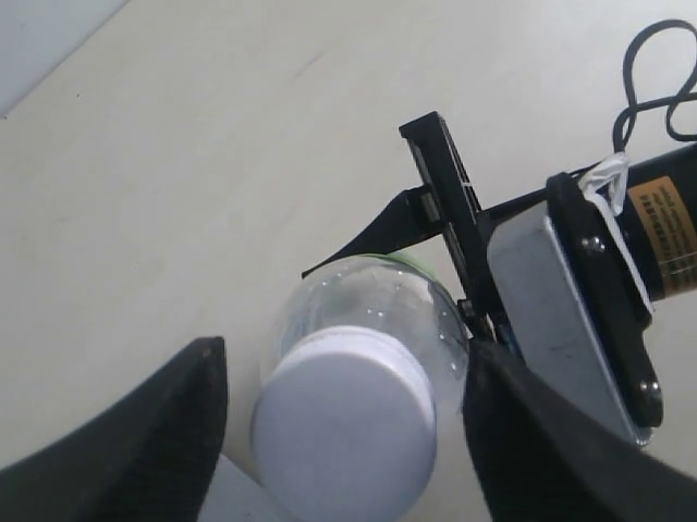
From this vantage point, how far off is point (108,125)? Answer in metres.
Depth: 0.375 m.
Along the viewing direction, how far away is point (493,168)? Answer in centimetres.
About 36.1 cm from the camera.
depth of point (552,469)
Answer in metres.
Looks like 0.077 m.
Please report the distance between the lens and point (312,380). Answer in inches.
Roughly 4.2 in from the viewpoint.
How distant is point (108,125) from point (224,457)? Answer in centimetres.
About 23.4 cm apart.
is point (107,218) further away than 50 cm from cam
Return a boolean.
false
